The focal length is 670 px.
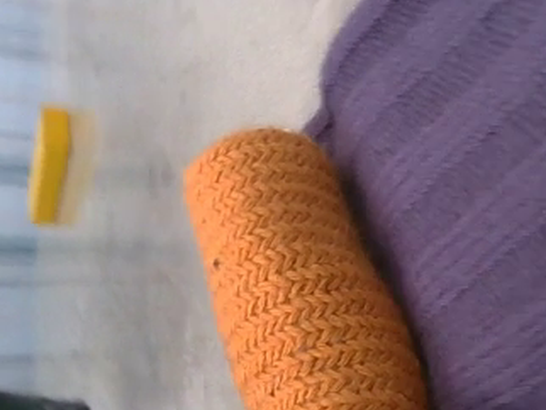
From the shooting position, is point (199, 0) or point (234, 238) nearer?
point (234, 238)

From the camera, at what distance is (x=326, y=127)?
127 mm

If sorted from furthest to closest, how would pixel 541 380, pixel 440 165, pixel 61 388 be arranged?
pixel 61 388
pixel 440 165
pixel 541 380

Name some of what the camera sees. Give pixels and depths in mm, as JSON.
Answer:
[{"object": "cuff", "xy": [314, 382], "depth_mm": 80}]

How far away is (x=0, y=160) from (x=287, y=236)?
1.956ft

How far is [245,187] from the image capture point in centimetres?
9.6

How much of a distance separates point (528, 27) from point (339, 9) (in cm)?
5.1

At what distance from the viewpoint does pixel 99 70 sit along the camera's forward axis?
13.89 inches

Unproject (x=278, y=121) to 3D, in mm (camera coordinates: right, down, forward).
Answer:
(2, -18, 150)

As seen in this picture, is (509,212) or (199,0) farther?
(199,0)

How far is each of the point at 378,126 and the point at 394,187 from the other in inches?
0.46

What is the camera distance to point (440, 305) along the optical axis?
9.4cm

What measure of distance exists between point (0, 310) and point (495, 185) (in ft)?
2.07

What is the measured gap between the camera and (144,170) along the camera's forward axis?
25.9 centimetres

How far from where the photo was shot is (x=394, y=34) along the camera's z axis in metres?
0.11

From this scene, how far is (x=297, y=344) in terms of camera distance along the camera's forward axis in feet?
0.27

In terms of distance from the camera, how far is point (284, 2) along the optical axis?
0.492ft

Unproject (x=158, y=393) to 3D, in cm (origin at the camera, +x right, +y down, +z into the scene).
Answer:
(-3.9, 6.6, 23.3)
